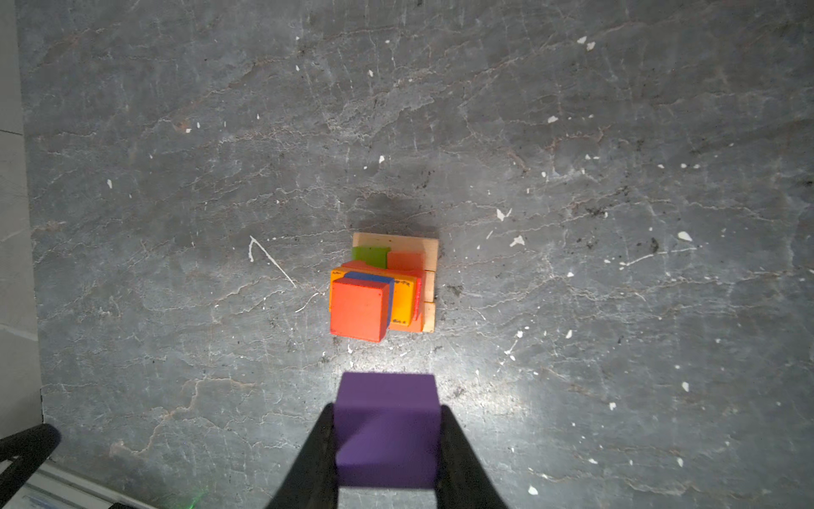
1. Could you estimate how far the red block at pixel (360,308) is from the camera?
around 15.8 cm
2. Could you estimate how far the purple wooden cube is from the camera?
around 8.0 cm
3. How far does the purple wooden cube at pixel (388,405) sit from the red block at pixel (360,308)?
around 8.0 cm
4. I'm about to grab the purple wooden cube. How wide is it?
around 3.0 cm
5. Would you mind estimating how wide the red block at pixel (360,308) is?
around 3.2 cm
